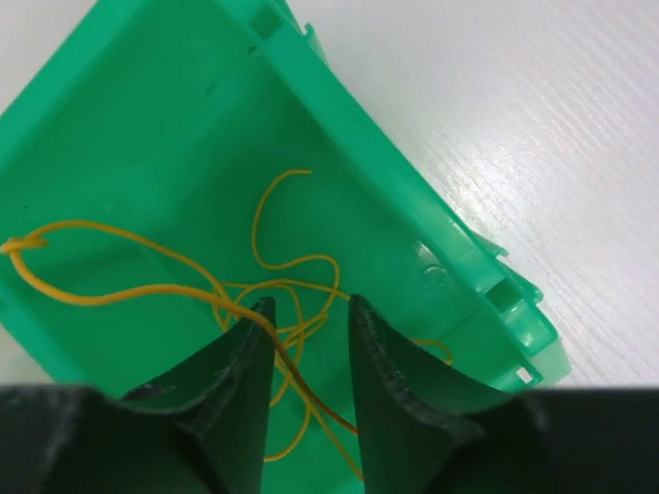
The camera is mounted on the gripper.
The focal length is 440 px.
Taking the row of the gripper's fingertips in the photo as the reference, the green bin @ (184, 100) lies above it.
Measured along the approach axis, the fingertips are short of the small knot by 0.6 cm.
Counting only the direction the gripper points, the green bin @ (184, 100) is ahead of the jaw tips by 7.0 cm.
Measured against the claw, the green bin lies left.
